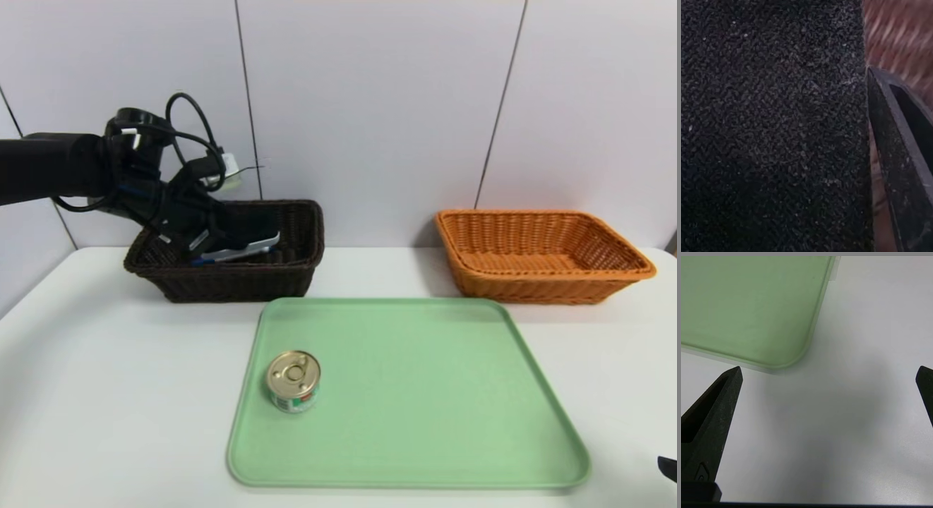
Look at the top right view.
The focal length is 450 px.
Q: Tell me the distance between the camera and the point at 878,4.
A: Roughly 8.7 inches
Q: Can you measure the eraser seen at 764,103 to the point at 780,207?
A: Roughly 1.0 inches
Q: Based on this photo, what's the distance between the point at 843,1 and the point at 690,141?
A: Roughly 2.1 inches
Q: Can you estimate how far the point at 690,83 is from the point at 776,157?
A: Roughly 1.1 inches
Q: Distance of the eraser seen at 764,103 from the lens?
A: Roughly 4.4 inches
